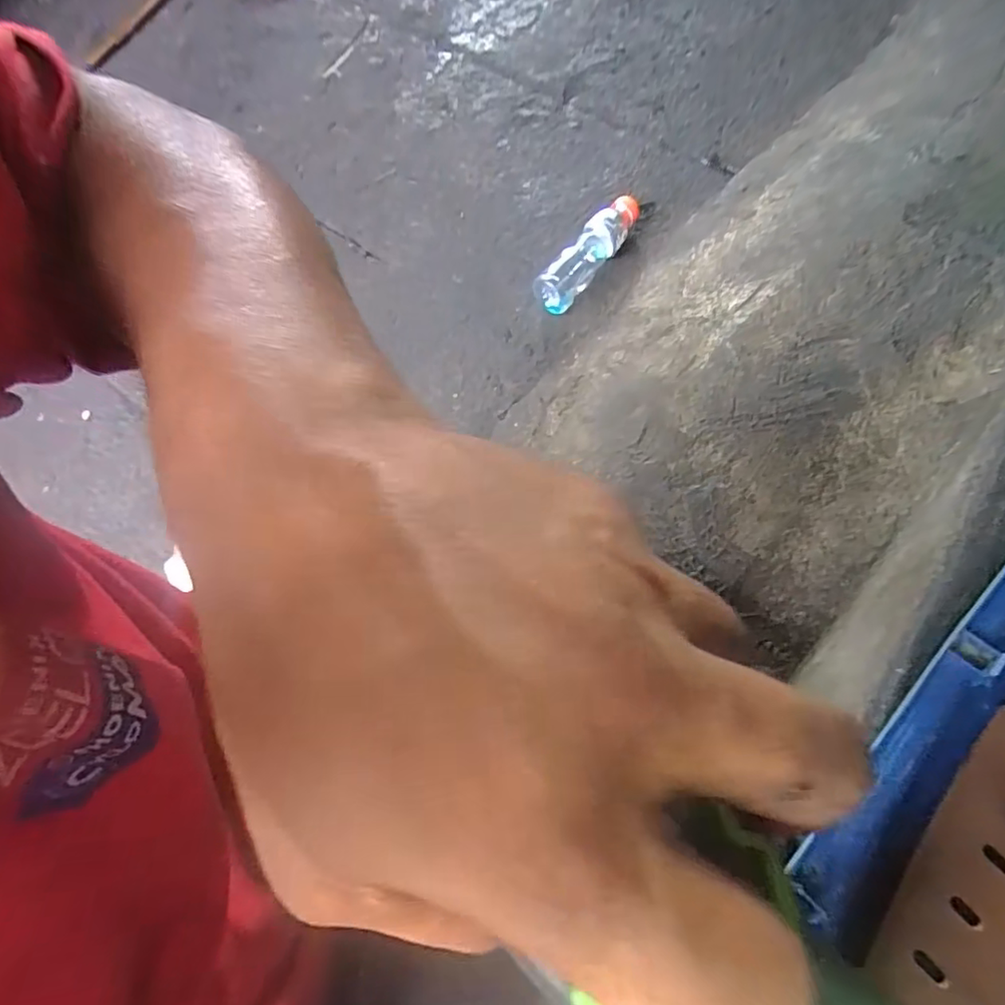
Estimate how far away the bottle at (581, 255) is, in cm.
80.4
